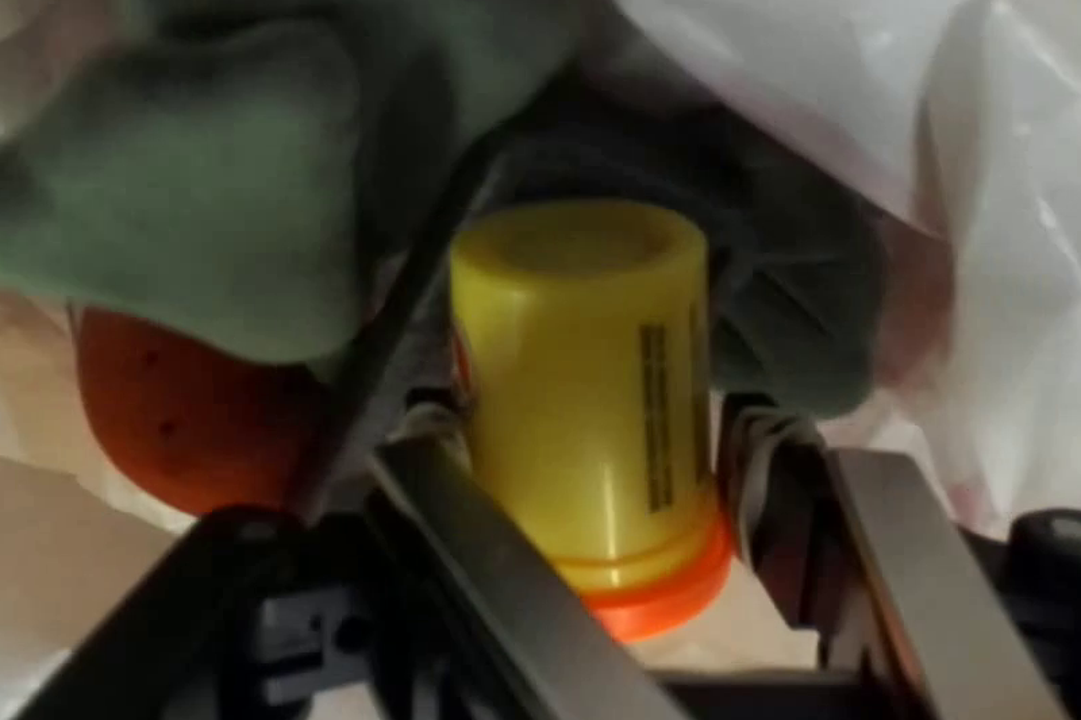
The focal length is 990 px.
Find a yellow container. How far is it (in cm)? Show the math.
Position in the image: (577, 274)
Edges: (468, 430), (707, 411)
Apparent size = sqrt((707 - 468)^2 + (430 - 411)^2) = 240 px
Physical size: about 3.5 cm
Depth = focal length * physical size / apparent size = 990 * 3.5 / 240 = 14.4 cm
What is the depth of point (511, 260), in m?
0.140
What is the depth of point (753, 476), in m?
0.155
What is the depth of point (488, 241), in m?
0.147
